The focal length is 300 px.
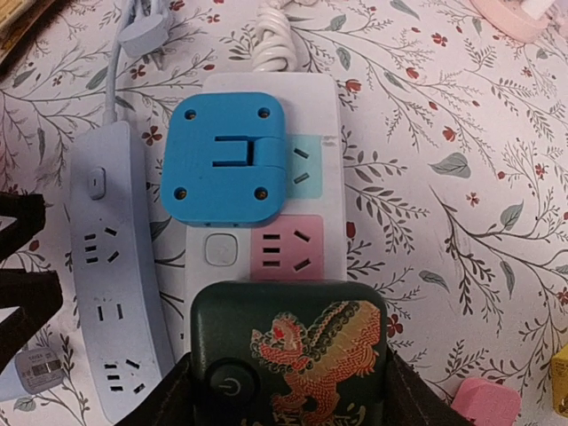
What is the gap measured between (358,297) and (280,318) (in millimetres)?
22

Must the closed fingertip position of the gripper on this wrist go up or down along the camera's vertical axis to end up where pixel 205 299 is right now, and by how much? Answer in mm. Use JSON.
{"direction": "up", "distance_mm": 28}

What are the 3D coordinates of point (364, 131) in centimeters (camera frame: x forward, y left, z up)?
(18.8, -5.2, 5.1)

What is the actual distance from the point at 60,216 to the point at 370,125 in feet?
0.724

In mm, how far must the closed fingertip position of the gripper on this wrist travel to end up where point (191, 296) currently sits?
63

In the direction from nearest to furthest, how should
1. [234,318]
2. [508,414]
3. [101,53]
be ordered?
[234,318], [508,414], [101,53]

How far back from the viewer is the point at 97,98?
0.627 ft

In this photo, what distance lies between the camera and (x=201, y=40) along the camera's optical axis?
0.204 meters

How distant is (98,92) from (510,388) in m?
0.380

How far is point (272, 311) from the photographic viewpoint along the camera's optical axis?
0.249 ft

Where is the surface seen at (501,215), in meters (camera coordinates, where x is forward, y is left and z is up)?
(0.178, -0.155, -0.003)

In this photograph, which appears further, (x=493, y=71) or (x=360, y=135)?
(x=493, y=71)

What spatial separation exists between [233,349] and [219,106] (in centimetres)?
10.9

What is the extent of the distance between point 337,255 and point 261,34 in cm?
15.3

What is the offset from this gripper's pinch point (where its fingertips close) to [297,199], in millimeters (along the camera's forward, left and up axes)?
(51, -5, 58)

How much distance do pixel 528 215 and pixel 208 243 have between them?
0.226 meters

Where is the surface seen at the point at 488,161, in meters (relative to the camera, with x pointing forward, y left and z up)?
(0.188, -0.151, 0.037)

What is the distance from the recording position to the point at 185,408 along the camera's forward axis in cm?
6.8

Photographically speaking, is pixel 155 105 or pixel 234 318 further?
pixel 155 105

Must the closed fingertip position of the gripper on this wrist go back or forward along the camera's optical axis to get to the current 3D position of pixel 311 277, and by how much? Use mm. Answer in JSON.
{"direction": "forward", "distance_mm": 44}

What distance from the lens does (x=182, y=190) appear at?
0.129 m

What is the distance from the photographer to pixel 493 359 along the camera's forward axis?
0.508 feet

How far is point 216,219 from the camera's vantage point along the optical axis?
0.410ft

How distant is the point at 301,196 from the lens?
145 mm

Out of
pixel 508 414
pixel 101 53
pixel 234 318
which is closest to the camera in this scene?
pixel 234 318

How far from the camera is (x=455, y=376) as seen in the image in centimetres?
15.3

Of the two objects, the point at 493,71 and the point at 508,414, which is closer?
the point at 508,414
